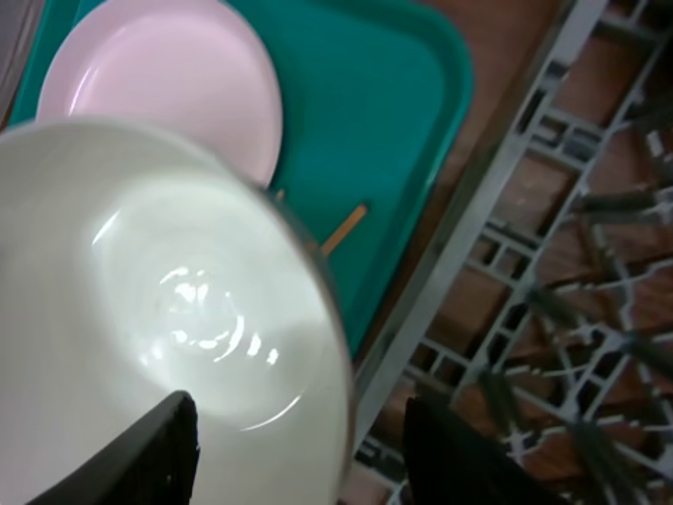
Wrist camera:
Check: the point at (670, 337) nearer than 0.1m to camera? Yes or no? No.
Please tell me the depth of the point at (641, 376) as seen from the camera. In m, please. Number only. 0.253
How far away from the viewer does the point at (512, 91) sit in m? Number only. 0.254
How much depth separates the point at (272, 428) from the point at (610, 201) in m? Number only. 0.101
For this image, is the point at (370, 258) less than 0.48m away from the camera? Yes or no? Yes.
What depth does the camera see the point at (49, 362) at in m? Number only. 0.138
